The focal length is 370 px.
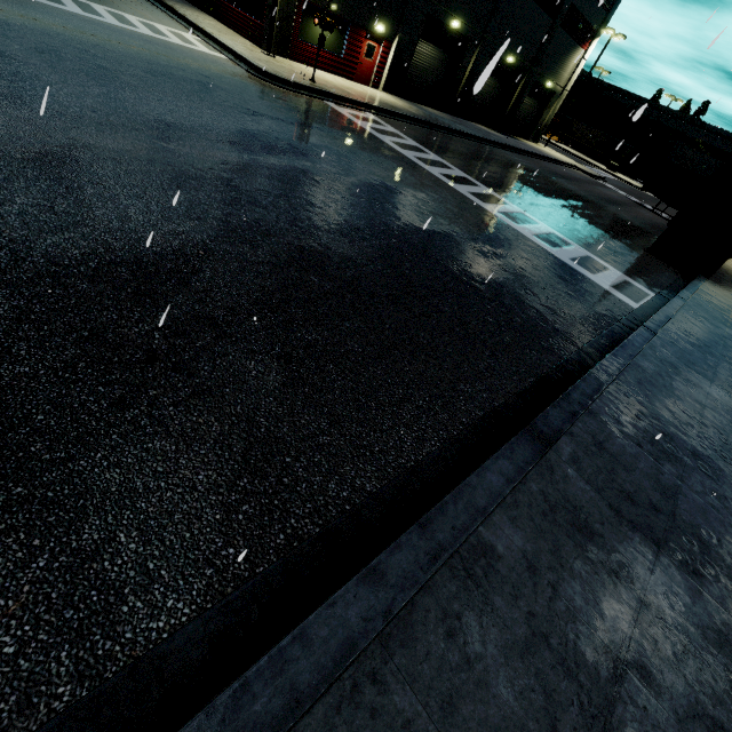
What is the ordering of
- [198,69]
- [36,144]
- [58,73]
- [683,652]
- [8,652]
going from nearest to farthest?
1. [8,652]
2. [683,652]
3. [36,144]
4. [58,73]
5. [198,69]

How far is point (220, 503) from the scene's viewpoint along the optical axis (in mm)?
2672

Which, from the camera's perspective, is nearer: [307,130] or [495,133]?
[307,130]

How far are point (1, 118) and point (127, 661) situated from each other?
7.56 m

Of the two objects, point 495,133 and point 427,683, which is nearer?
point 427,683

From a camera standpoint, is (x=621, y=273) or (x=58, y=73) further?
(x=621, y=273)

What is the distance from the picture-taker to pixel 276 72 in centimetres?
1488

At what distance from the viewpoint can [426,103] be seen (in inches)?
1070

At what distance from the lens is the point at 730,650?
297 cm

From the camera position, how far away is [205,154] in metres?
7.11

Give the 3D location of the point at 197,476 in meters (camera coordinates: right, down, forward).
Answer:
(-1.27, 0.83, 2.75)

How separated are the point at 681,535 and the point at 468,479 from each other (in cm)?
245

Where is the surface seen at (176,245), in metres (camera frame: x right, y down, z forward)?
(-2.44, -1.56, 4.72)

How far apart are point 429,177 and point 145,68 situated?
8.59 meters

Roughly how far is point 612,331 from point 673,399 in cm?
225

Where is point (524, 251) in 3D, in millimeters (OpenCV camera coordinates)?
(4328, -3141, 10000)

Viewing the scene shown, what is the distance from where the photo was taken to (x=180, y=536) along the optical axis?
2438 mm

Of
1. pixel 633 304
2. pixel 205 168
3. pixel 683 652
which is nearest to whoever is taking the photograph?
pixel 683 652

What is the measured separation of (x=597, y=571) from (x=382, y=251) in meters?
5.60

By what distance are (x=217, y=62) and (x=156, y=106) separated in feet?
26.3

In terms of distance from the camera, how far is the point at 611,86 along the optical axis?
70438mm

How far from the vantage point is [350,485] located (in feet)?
10.3

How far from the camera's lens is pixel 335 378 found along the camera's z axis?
400 centimetres
